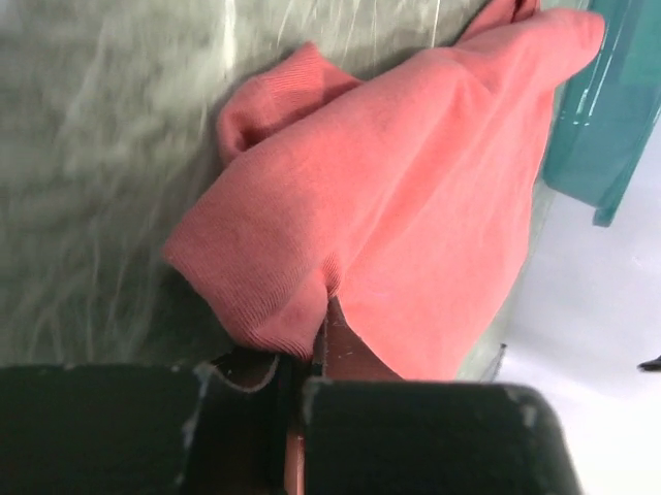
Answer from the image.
i need the depth for pixel 292,17
Answer in metres.
=> It's roughly 0.109 m from the lens.
At what distance from the camera does pixel 396,76 appear in metres?
=> I'd estimate 0.135 m.
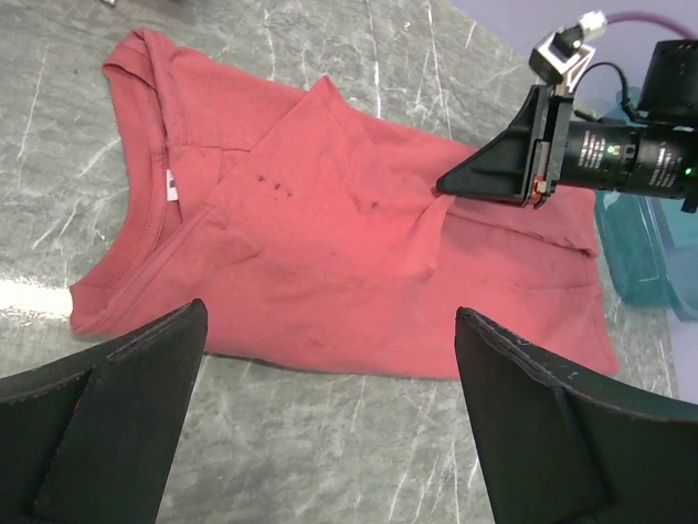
i need the depth for pixel 427,51
Answer in metres.
=> It's roughly 0.537 m from the lens.
At what distance from the camera does pixel 381,348 appear in metres?
=> I'd estimate 0.384 m.
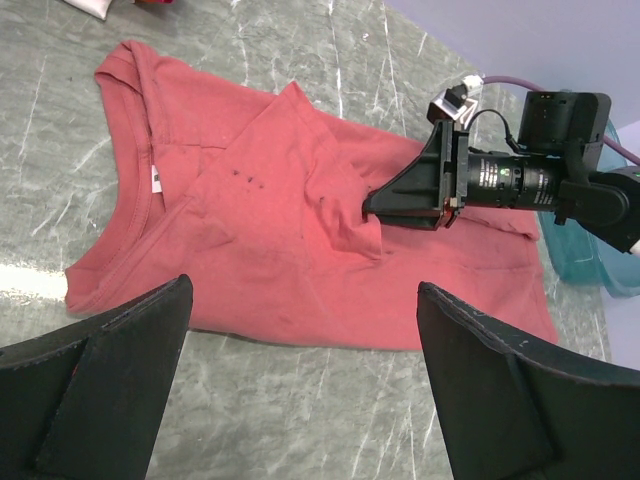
i need the depth for pixel 497,306
Answer in metres.
=> It's roughly 0.552 m from the lens.
At what distance from the camera does pixel 181,78 appear in metres?
=> I'd estimate 0.350 m.
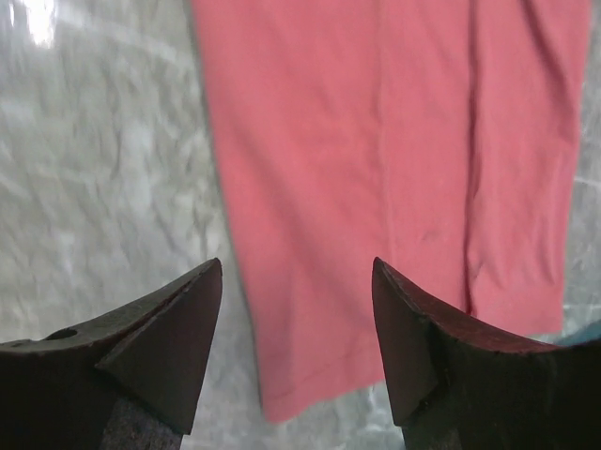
i need the depth for pixel 502,202
Answer in metres.
=> It's roughly 0.289 m from the lens.
At what distance from the camera does pixel 485,255 appear in metres?
=> I'd estimate 0.297 m.
